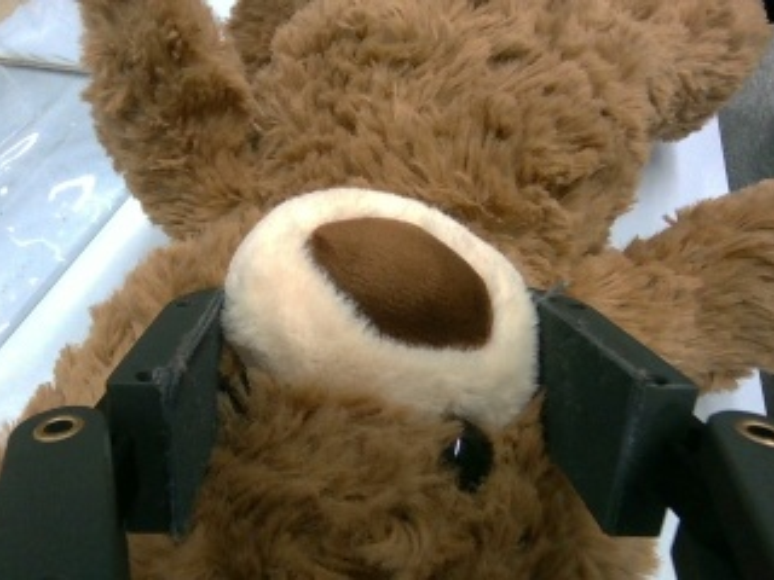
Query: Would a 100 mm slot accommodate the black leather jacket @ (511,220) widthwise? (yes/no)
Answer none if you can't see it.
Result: none
Query: How wide does the cream muzzle @ (383,291) measure? I need it in millimeters. A rough figure will do. Answer none if you can't see it.
Result: 59 mm
Query: At which pixel can you see the bear, and how far away, in millimeters? Answer none if you can't see it.
Result: (443,109), 162 mm
